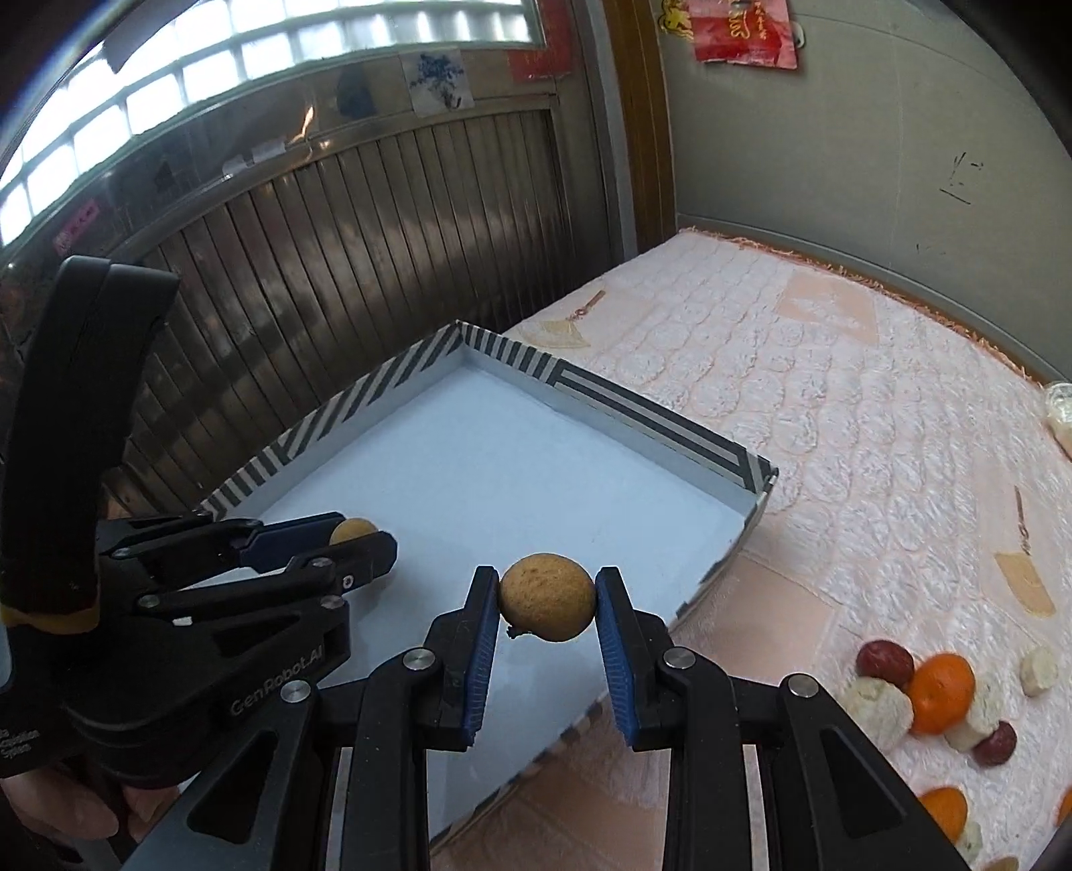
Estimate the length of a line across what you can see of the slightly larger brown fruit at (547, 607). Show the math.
Actual size ≈ 2.5 cm
Edge pixels: (547, 553), (547, 640)
Apparent size = 640 − 553 = 87 px
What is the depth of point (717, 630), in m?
0.14
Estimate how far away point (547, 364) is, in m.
0.22
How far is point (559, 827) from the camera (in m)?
0.10
